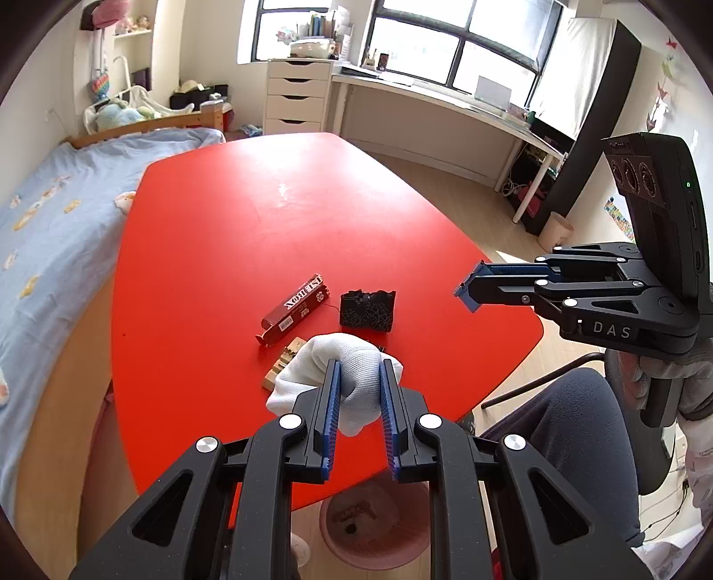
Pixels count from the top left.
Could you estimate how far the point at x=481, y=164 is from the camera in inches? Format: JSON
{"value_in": 70.6}
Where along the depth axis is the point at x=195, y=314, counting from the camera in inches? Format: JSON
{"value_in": 9.9}
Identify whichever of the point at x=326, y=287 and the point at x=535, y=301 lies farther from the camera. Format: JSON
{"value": "point at x=326, y=287"}
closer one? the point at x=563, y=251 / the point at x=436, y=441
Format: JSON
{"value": "point at x=436, y=441"}
